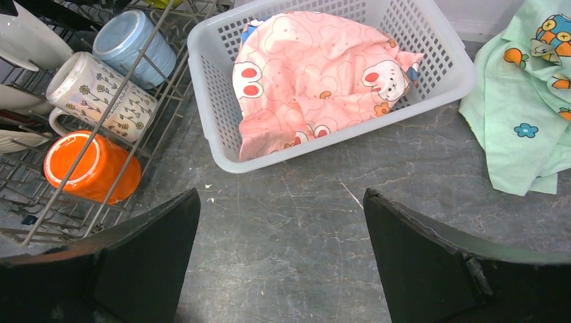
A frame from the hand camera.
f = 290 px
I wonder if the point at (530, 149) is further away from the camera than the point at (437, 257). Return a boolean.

true

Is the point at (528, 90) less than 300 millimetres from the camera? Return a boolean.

false

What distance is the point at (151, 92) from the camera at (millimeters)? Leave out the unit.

503

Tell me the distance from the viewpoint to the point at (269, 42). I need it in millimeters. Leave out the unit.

433

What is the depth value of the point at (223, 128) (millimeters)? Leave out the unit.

410

